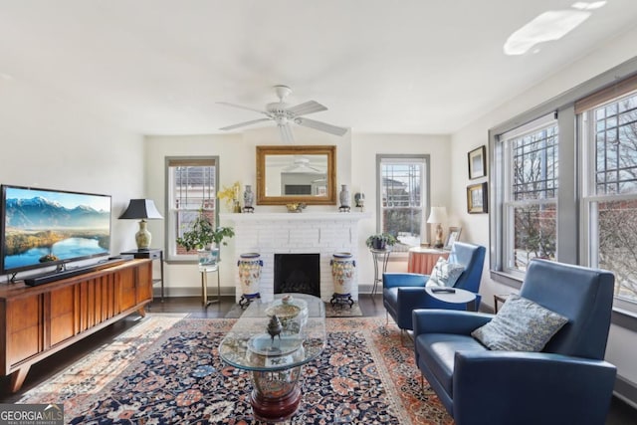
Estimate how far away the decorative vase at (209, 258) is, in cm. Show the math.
Endpoints: (197, 256), (219, 256)
True size ≈ 29.5 cm
Size in pixels = 219 - 197 = 22 px
Focal length ≈ 280 px
Distance = focal length × true size / size in pixels = 280 × 29.5 / 22 = 375.5 cm
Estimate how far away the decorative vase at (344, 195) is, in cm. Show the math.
Endpoints: (344, 184), (344, 210)
True size ≈ 37.3 cm
Size in pixels = 210 - 184 = 26 px
Distance = focal length × true size / size in pixels = 280 × 37.3 / 26 = 401.7 cm
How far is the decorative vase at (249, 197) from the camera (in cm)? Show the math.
Endpoints: (248, 184), (248, 209)
True size ≈ 35.5 cm
Size in pixels = 209 - 184 = 25 px
Distance = focal length × true size / size in pixels = 280 × 35.5 / 25 = 397.6 cm
